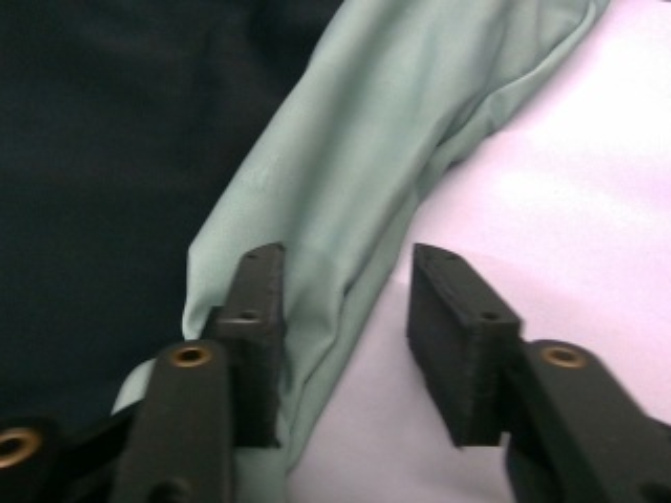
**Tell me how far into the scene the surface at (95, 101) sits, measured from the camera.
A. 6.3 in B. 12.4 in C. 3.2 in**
A

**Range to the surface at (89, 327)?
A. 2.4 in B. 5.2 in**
B

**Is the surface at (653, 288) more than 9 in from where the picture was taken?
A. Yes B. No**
B

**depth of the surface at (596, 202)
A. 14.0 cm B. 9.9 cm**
A

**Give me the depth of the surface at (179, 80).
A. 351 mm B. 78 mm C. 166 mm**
C

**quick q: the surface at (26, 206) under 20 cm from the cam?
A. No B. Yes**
B

